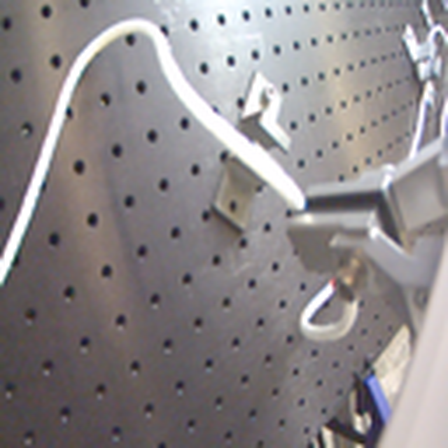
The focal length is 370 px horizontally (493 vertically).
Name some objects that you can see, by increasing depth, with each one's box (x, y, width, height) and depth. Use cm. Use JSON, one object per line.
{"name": "metal bracket", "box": [238, 74, 52, 76], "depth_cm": 24.3}
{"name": "metal bracket", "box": [214, 158, 48, 73], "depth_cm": 25.7}

